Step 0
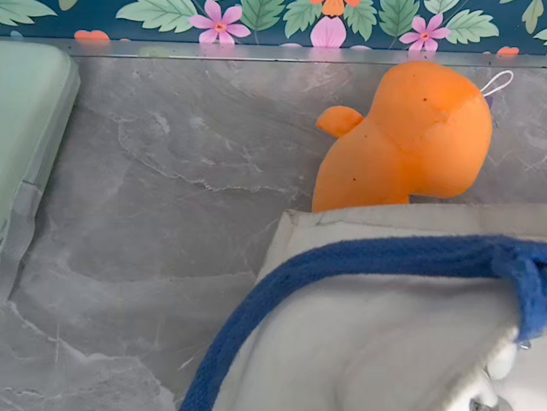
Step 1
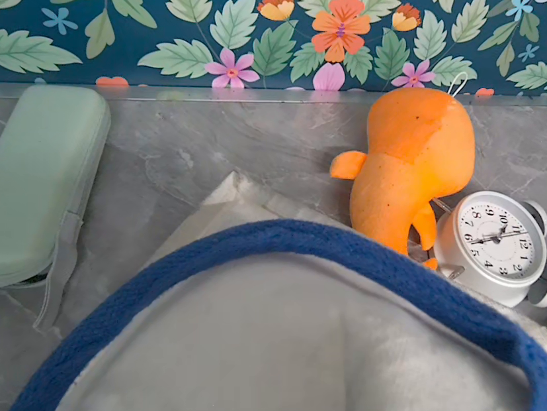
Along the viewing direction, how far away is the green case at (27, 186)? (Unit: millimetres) 401mm.
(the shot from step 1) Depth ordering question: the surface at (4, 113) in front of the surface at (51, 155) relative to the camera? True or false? False.
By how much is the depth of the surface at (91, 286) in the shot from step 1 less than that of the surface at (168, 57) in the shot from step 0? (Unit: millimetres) 83mm.
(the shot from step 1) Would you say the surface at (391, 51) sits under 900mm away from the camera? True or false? True.
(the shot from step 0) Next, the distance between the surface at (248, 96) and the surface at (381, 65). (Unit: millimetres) 161mm.
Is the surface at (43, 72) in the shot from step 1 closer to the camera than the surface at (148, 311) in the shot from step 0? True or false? False.
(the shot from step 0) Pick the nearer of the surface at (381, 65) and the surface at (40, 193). The surface at (40, 193).
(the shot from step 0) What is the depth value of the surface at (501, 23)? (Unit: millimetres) 493mm.
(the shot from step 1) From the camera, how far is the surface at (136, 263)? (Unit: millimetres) 420mm.
